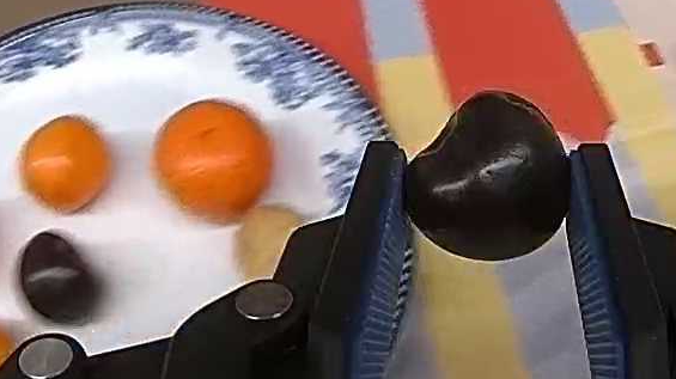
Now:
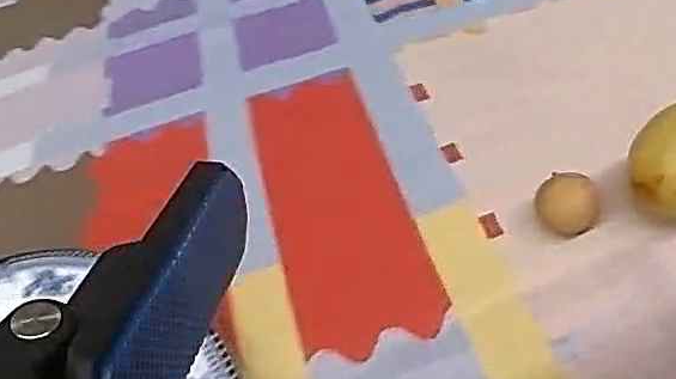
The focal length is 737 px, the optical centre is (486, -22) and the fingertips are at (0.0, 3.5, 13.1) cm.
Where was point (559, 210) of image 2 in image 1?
out of view
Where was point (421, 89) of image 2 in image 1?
out of view
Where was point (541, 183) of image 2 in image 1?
out of view
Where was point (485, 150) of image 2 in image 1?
out of view
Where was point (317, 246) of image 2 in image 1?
[472, 42]
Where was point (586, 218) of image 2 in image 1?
out of view
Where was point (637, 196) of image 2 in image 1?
out of view
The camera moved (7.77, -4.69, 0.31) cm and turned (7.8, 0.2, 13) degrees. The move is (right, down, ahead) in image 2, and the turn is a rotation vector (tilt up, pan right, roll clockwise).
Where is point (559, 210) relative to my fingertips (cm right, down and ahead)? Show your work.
Match in image 1: out of view, so can't triangulate
Depth: about 27.8 cm
Right of the camera: about 2.9 cm
Down from the camera: about 9.1 cm
From the fingertips = (right, down, depth) - fingertips = (2.9, 9.1, 27.8) - (0.0, 3.5, 13.1) = (2.9, 5.6, 14.7) cm
If I closed now, would that point be between the fingertips? no
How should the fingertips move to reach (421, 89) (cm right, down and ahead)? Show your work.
Match in image 1: out of view, so can't triangulate
Depth: about 38.3 cm
Right of the camera = (x - centre x) * depth / focal length = (421 - 486) * 38.3 / 737 = -3.4 cm
Down from the camera = (y - centre y) * depth / focal length = (89 - (-22)) * 38.3 / 737 = 5.8 cm
From the fingertips = (right, down, depth) - fingertips = (-3.4, 5.8, 38.3) - (0.0, 3.5, 13.1) = (-3.4, 2.3, 25.2) cm
If I closed now, would that point be between the fingertips? no
